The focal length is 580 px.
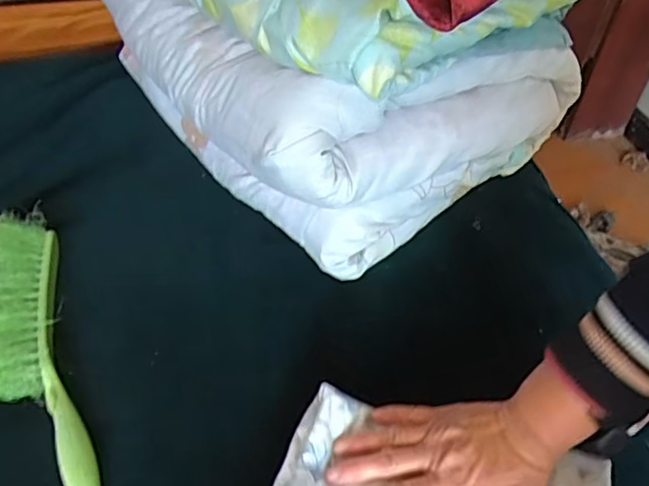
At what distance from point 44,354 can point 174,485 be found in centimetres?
16.0

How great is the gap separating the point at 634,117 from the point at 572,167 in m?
0.268

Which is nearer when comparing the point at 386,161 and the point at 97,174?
the point at 386,161

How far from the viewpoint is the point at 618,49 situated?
55.83 inches

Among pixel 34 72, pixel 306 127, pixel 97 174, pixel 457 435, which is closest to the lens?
pixel 457 435

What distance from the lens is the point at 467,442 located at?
1.373 feet

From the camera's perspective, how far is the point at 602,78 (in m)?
1.459

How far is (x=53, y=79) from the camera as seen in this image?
0.851m

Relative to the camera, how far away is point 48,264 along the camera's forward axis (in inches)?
22.06

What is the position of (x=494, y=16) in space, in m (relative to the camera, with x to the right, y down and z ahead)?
(0.151, -0.202, 0.522)

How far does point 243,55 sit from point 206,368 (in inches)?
12.24

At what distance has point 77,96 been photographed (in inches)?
31.69

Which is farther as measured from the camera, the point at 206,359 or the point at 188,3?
the point at 188,3

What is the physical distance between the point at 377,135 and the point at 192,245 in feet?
0.761

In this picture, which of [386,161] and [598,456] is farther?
[386,161]

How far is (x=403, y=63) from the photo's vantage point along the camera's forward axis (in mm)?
495

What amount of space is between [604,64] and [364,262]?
1.138m

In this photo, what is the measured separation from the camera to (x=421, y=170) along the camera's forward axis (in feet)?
1.876

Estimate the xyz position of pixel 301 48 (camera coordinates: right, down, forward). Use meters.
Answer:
(-0.019, -0.165, 0.495)

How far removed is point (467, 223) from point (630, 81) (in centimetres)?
112.1

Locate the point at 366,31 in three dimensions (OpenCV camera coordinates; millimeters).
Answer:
(33, -168, 466)

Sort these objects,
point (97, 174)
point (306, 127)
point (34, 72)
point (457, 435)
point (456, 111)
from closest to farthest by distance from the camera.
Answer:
1. point (457, 435)
2. point (306, 127)
3. point (456, 111)
4. point (97, 174)
5. point (34, 72)

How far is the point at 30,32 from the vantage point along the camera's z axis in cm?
104.4
